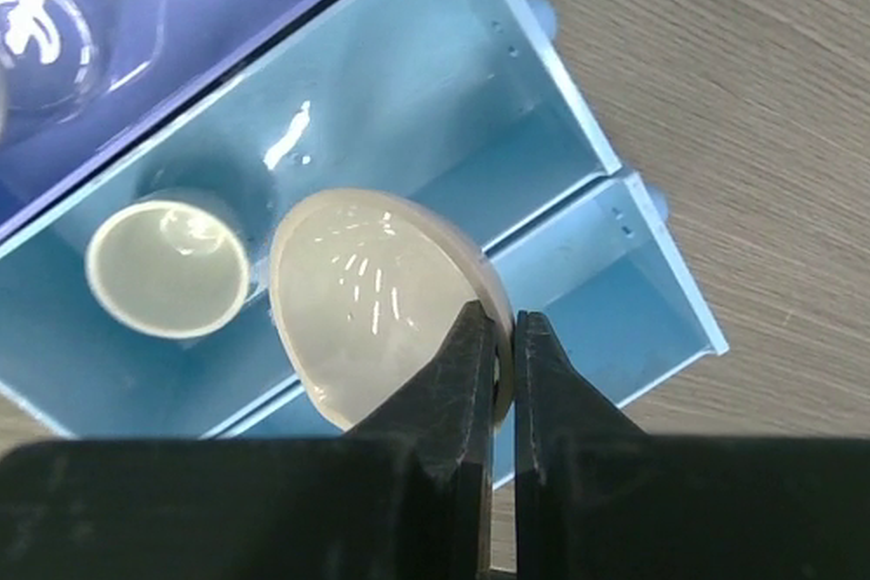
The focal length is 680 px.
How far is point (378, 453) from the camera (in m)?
0.035
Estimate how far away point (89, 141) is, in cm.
22.2
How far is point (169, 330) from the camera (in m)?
0.208
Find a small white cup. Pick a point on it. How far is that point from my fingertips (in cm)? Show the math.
Where the fingertips would meet: at (504, 327), depth ≈ 14.9 cm
Small white cup: at (169, 267), depth ≈ 22.2 cm
Ahead = object depth - fingertip depth = 22.2 - 14.9 = 7.3 cm
Right of the fingertips ≈ -11.1 cm
Down from the fingertips ≈ -1.1 cm
Distance = √(ahead² + right² + down²) = √(7.3² + (-11.1)² + (-1.1)²) = 13.3 cm
